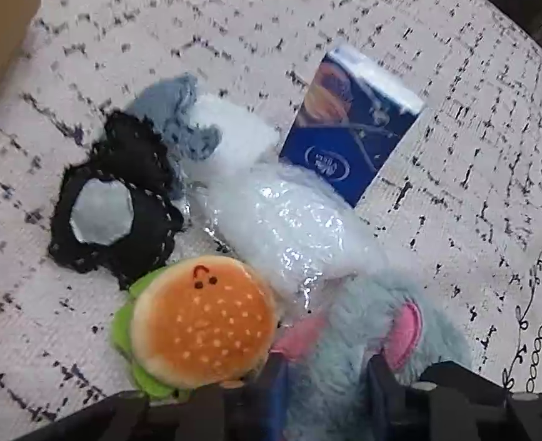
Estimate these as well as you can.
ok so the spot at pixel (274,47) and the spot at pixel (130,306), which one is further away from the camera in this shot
the spot at pixel (274,47)

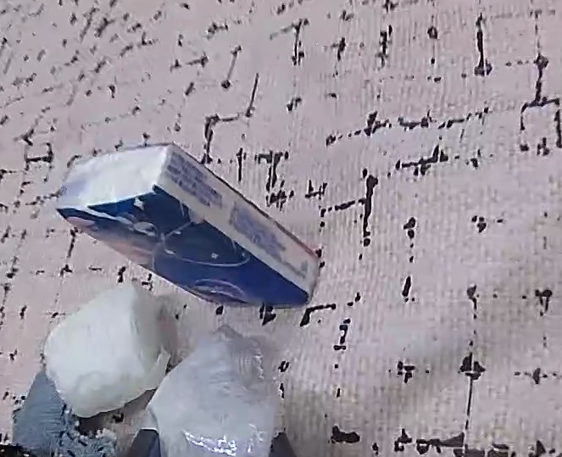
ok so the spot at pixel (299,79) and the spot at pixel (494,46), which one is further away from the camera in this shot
the spot at pixel (299,79)

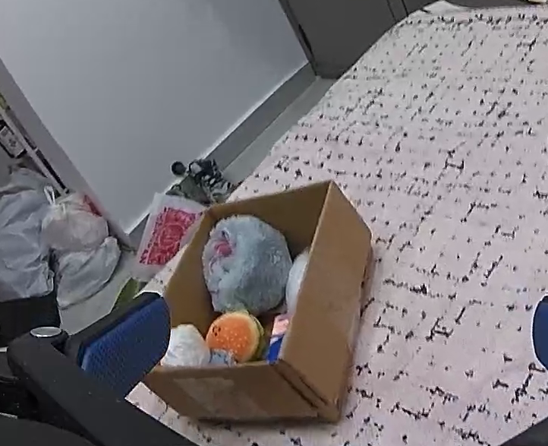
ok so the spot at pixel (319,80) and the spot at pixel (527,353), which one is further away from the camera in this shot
the spot at pixel (319,80)

